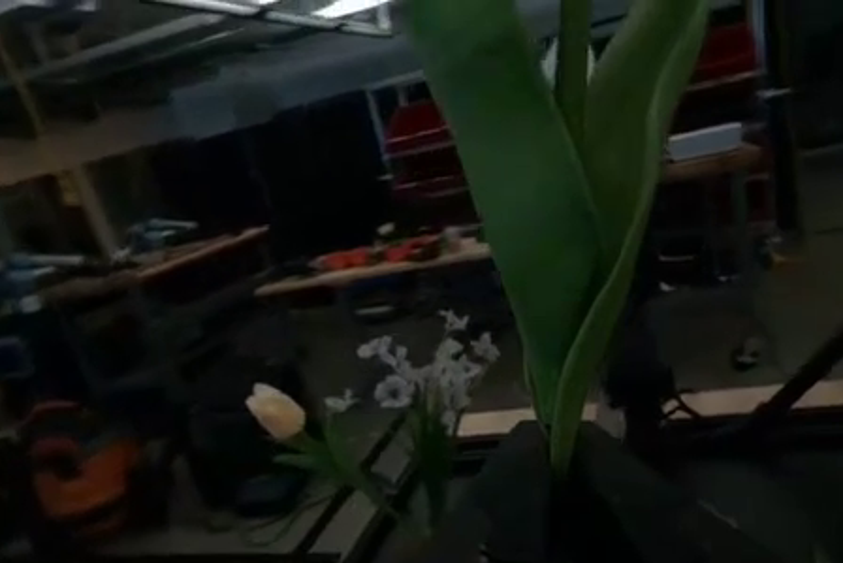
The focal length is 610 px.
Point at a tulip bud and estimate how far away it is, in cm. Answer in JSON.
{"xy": [277, 411], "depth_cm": 53.4}
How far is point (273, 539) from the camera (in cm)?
241.7
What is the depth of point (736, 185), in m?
2.933
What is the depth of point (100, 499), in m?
2.526
